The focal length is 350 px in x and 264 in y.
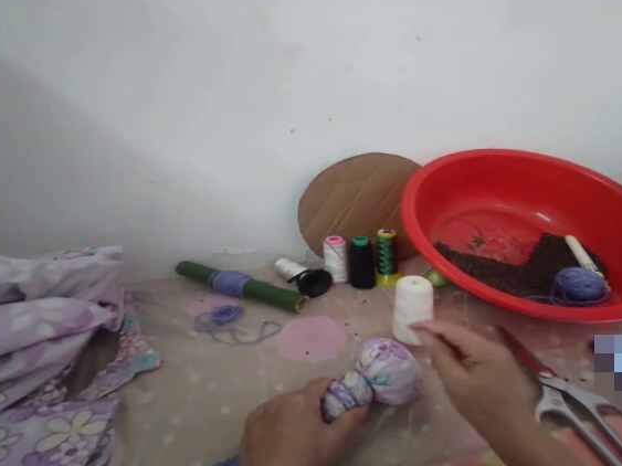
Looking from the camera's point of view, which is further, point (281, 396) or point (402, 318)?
point (402, 318)

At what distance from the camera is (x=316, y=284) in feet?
1.99

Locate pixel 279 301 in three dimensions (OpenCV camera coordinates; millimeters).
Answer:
(-49, 144, 582)

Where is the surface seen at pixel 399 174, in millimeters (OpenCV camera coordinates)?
(164, -144, 616)

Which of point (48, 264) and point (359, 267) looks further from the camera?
point (359, 267)

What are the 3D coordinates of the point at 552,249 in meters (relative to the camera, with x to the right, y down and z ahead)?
(0.431, 0.040, 0.595)

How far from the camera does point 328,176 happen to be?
0.58 meters

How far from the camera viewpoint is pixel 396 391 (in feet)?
1.16

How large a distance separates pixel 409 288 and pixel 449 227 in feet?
0.93

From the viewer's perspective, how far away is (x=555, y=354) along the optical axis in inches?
16.75

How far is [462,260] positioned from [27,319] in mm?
595

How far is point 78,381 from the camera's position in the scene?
0.47m

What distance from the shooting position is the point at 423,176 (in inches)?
20.38

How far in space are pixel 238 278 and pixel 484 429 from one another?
0.43 m

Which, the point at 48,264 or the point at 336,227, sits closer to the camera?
the point at 48,264

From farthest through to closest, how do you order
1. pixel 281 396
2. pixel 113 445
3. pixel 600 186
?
pixel 600 186
pixel 113 445
pixel 281 396

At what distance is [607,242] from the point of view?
545mm

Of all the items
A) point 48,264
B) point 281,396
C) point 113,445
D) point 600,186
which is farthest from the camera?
point 600,186

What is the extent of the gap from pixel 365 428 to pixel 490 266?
1.221ft

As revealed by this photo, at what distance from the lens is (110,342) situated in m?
0.53

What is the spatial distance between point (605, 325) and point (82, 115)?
873 millimetres

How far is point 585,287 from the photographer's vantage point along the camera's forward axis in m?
0.46

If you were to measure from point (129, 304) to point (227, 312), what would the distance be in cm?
18.6
